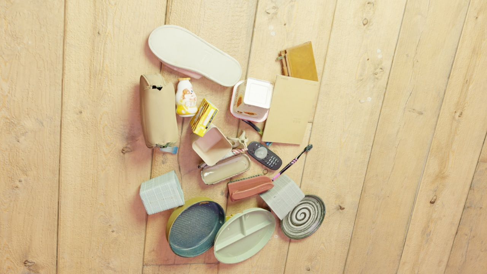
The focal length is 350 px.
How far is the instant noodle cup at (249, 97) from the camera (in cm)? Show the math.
Edge pixels: (255, 78), (247, 120)
True span across the view ≈ 12.1 cm
Span in the image = √((255 − 247)² + (120 − 78)²) = 43 px
Distance from the camera = focal length × true span ÷ span in the image = 350 × 12.1 ÷ 43 = 98.5 cm
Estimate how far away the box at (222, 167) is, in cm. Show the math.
Edge pixels: (202, 181), (247, 156)
True span across the view ≈ 15.8 cm
Span in the image = √((247 − 202)² + (181 − 156)²) = 51 px
Distance from the camera = focal length × true span ÷ span in the image = 350 × 15.8 ÷ 51 = 108.4 cm
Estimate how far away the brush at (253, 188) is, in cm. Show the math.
Edge pixels: (228, 192), (272, 181)
True span across the view ≈ 14.6 cm
Span in the image = √((272 − 228)² + (192 − 181)²) = 45 px
Distance from the camera = focal length × true span ÷ span in the image = 350 × 14.6 ÷ 45 = 113.6 cm
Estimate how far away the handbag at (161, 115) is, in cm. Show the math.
Edge pixels: (155, 73), (161, 147)
True span across the view ≈ 20.1 cm
Span in the image = √((161 − 155)² + (147 − 73)²) = 74 px
Distance from the camera = focal length × true span ÷ span in the image = 350 × 20.1 ÷ 74 = 95.1 cm
